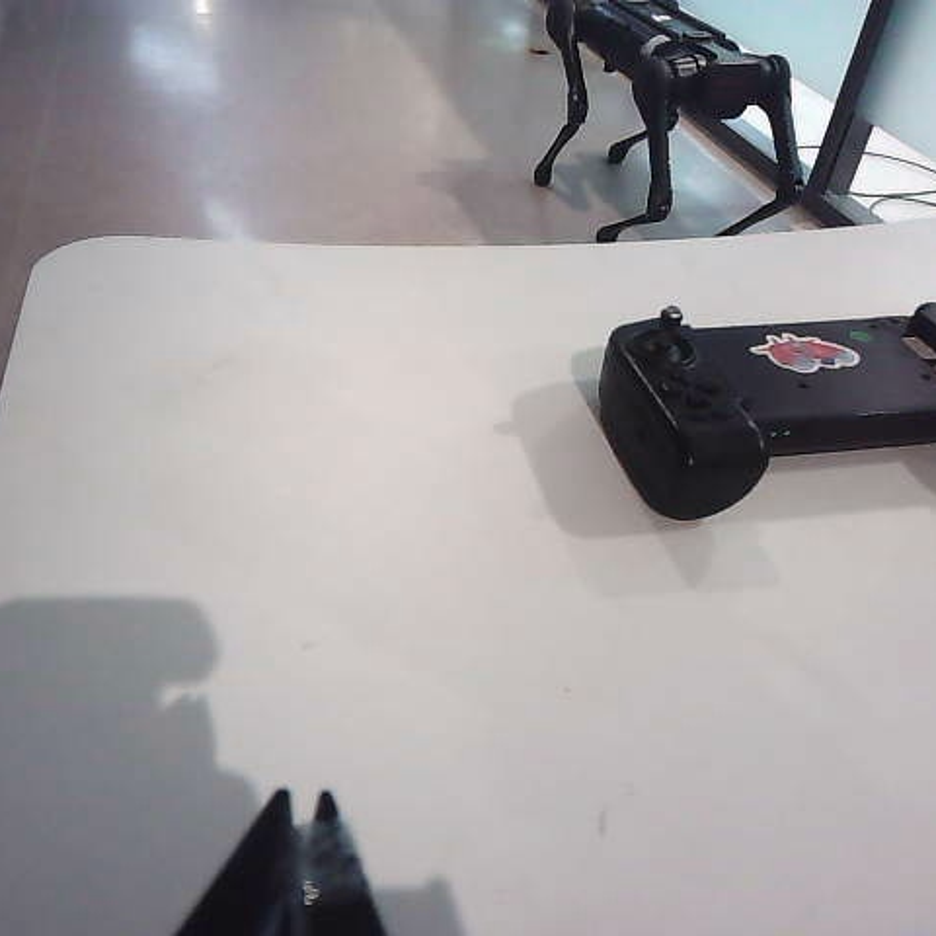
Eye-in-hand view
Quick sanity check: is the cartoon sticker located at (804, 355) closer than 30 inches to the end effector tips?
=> Yes
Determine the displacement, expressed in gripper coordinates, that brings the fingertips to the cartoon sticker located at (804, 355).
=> 8.1 inches right; 3.1 inches down; 13.2 inches forward
